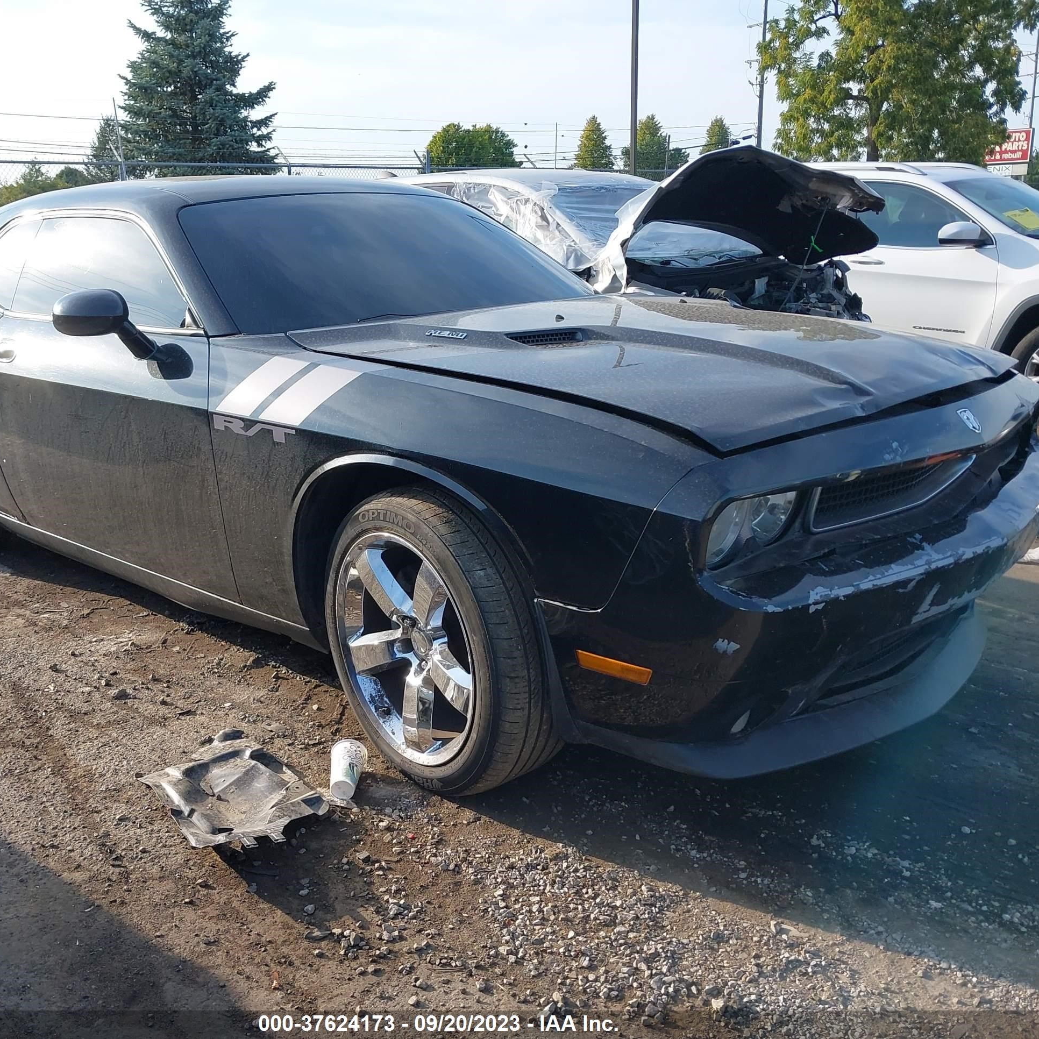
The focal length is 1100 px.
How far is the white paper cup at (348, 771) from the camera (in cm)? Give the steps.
Edges: (355, 739), (335, 801)
True size ≈ 17.0 cm
Size in the image = √((355 - 335)² + (801 - 739)²) = 65 px
Distance = focal length × true size / size in the image = 1100 × 17.0 / 65 = 287.7 cm
